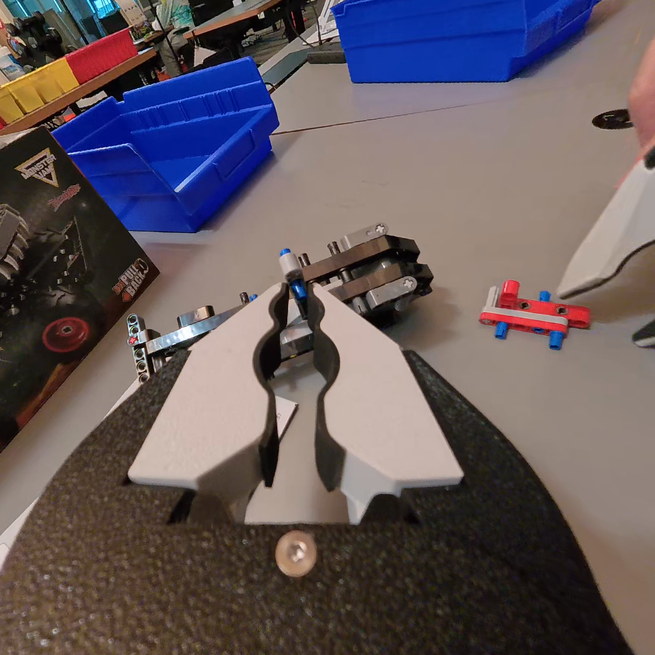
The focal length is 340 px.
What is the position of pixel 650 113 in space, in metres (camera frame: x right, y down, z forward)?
(0.140, -0.094, 0.158)

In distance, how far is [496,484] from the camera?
0.07 m

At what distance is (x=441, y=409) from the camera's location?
8.2 centimetres

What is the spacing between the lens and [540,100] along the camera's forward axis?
358 millimetres

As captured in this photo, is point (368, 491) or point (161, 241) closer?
point (368, 491)

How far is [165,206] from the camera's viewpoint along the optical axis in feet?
1.09

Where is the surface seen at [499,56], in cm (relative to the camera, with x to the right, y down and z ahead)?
(19.6, -31.2, 40.1)

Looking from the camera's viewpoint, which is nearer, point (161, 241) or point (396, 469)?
point (396, 469)

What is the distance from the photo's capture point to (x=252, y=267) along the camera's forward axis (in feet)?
0.95

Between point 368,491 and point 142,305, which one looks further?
point 142,305

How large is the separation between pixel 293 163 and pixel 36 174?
268mm

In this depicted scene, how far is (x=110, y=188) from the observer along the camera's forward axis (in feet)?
1.11

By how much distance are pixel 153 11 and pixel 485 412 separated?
17.283 feet

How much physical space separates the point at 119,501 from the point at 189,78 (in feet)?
1.76

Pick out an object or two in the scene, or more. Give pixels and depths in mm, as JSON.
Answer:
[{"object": "white sheet", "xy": [286, 416], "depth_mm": 187}, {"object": "blue bin", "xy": [180, 157], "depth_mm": 520}]

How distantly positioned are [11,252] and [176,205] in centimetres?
14.9

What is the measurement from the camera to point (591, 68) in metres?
0.38

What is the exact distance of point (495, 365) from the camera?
183 millimetres
